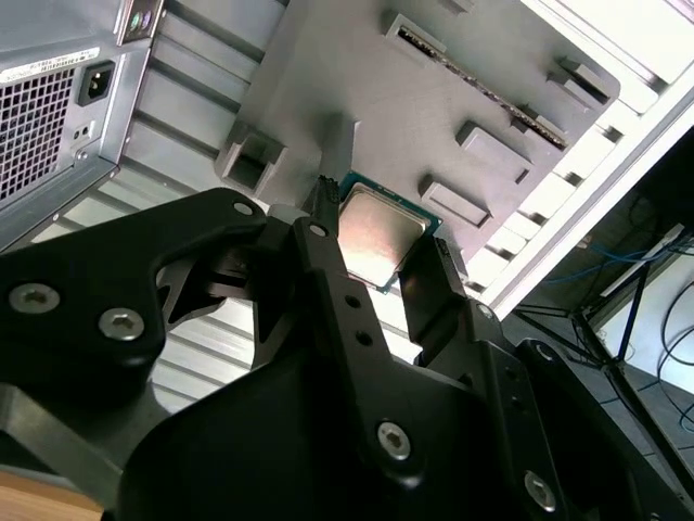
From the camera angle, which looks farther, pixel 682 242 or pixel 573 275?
pixel 573 275

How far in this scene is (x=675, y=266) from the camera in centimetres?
119.5

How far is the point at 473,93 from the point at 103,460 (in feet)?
0.978

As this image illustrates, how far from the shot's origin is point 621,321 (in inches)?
50.80

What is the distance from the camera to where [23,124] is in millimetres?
210

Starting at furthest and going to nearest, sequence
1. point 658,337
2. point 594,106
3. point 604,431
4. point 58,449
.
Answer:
point 658,337 > point 594,106 > point 604,431 > point 58,449

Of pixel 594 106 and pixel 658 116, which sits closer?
pixel 594 106

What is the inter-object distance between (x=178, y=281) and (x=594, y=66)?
1.001ft

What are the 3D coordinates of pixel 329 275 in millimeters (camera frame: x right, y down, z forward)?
(-4, 4, 93)

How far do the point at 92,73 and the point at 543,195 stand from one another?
0.323 meters

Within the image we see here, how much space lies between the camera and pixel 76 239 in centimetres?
7.6

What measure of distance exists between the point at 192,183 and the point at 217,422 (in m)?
0.308

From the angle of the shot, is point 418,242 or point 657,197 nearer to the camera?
point 418,242

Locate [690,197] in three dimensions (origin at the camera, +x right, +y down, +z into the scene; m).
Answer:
(0.847, -0.150, 1.045)

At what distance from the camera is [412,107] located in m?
0.298

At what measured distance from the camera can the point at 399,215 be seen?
149 mm

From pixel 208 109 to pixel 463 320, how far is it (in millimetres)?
263

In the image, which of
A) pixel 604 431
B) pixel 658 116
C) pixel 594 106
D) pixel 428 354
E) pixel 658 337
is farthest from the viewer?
pixel 658 337

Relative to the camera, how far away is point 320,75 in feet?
0.947

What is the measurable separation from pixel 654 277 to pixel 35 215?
4.738ft

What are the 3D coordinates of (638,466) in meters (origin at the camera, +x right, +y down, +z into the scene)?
(0.059, 0.042, 0.086)

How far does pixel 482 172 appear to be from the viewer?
1.052 feet

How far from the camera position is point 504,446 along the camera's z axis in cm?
7.2
